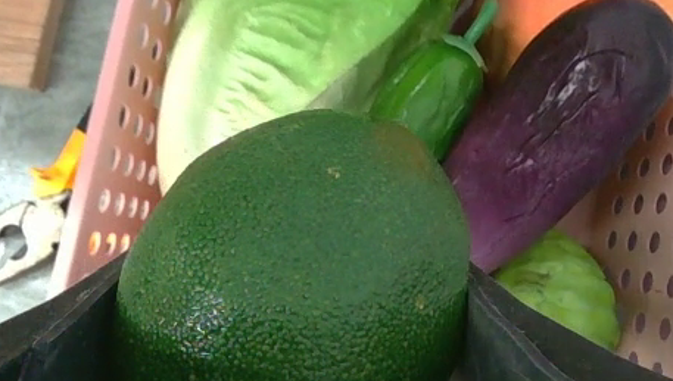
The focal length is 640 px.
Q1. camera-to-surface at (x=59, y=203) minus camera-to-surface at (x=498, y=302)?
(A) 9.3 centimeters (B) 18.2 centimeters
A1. (B)

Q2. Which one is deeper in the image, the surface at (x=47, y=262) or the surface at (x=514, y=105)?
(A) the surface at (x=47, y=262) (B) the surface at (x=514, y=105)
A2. (A)

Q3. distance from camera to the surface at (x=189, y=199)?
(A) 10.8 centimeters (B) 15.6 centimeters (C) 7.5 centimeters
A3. (A)

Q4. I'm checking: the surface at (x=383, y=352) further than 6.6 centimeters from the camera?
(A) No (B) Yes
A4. (B)

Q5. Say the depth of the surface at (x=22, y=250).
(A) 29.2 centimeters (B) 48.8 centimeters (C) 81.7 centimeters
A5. (A)

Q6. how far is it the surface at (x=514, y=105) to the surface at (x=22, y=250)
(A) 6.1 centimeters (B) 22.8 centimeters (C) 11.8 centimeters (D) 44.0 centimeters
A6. (B)

